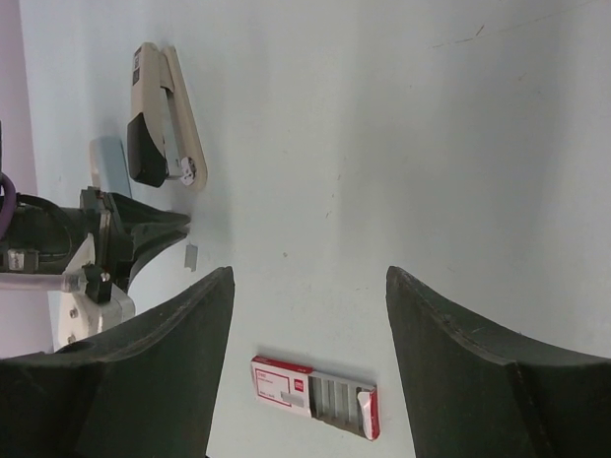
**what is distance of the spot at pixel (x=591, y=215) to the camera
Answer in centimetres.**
19.1

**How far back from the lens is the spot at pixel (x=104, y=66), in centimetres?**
49.2

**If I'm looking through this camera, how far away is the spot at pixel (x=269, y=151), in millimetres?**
327

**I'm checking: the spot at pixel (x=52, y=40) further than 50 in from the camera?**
No

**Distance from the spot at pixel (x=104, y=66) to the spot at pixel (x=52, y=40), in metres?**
0.175

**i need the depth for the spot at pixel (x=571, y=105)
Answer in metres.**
0.192

